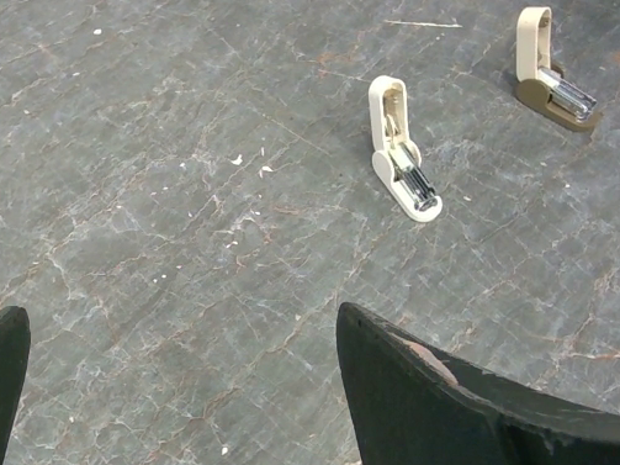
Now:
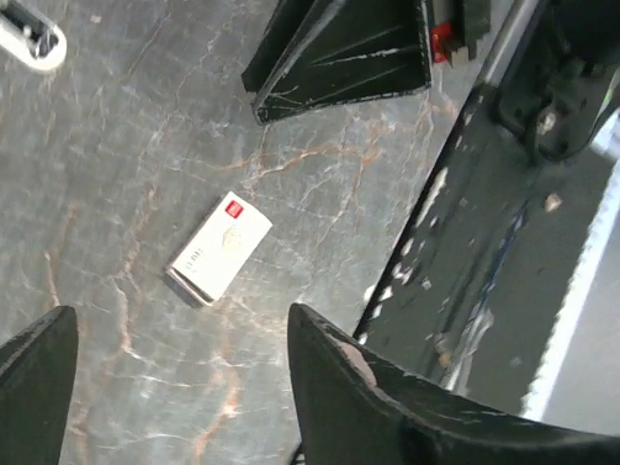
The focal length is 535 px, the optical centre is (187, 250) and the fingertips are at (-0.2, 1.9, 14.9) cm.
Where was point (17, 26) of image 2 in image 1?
[412, 186]
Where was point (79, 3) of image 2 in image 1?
[458, 184]
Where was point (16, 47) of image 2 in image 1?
[405, 199]
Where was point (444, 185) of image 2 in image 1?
out of view
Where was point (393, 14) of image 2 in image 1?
out of view
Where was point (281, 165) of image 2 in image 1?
[593, 355]
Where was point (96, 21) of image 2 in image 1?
[467, 200]
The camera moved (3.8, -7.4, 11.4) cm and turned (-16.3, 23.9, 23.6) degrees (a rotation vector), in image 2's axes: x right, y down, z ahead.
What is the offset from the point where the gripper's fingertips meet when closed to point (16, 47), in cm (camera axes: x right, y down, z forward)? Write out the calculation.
Same point in image 1: (405, 199)
Lens distortion: small
Without the rotation = (405, 199) rotated by (16.3, -23.9, -23.6) degrees = (113, 7)
Parallax in x = 113 - 16 = 97 px
Pixels from centre = 113 - 187 = -74 px
Depth = (focal length × move right - pixels from centre × move ahead) / parallax = (535 × 3.8 - (-74) × 11.4) / 97 = (2033 - (-843.6)) / 97 = 2876.6 / 97 = 29.7 cm
Right of the camera = (x - centre x) × depth / focal length = (16 - 187) × 29.7 / 535 = -9.5 cm
Down from the camera = (y - centre y) × depth / focal length = (47 - 250) × 29.7 / 535 = -11.3 cm
Offset = (right, down, depth) - fingertips = (-9.5, -11.3, 29.7) - (-0.2, 1.9, 14.9) = (-9.3, -13.2, 14.8) cm
Is that point where the fingertips would close? no
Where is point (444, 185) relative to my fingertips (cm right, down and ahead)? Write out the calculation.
Same point in image 1: out of view, so can't triangulate
Depth by eye ≈ 34.0 cm
Right of the camera ≈ 16.5 cm
Down from the camera ≈ -4.2 cm
Offset = (right, down, depth) - fingertips = (16.5, -4.2, 34.0) - (-0.2, 1.9, 14.9) = (16.7, -6.1, 19.1) cm
Is that point where the fingertips would close? no
